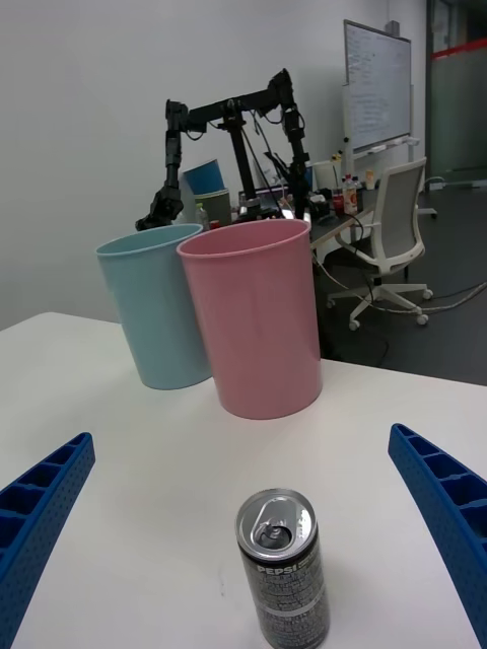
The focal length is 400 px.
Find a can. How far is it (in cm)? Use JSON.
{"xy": [280, 569], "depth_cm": 23.2}
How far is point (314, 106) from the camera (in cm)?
324.1
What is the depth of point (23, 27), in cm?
149.9
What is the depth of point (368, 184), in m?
2.773
